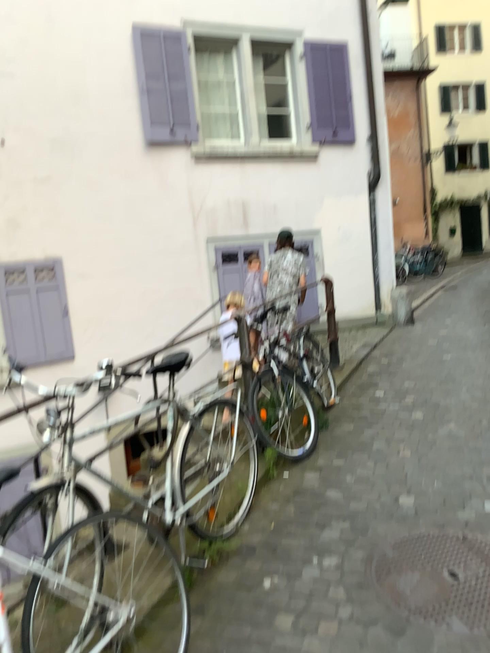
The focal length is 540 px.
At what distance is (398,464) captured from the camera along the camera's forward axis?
11.1 feet

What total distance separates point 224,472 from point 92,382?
1142mm

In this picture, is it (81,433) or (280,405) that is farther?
(280,405)

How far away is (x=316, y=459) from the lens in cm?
363

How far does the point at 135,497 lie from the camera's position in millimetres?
2154

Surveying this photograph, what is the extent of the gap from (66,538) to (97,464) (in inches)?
15.6

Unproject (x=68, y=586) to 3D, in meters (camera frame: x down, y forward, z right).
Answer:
(0.82, 1.70, -0.56)

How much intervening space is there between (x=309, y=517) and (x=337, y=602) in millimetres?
668

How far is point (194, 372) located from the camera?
2688mm

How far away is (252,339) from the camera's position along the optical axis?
3.69 m

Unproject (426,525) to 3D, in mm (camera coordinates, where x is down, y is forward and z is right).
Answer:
(1000, 2695, 897)

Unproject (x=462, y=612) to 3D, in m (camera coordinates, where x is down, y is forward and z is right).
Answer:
(1.12, 2.11, 0.84)

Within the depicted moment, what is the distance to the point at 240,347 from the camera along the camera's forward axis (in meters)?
3.60

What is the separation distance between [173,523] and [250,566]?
415mm

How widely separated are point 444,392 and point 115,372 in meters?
3.40

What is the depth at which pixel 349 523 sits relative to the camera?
9.10 feet

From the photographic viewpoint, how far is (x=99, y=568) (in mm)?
2010

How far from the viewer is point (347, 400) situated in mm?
4754

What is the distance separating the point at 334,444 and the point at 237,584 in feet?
5.43
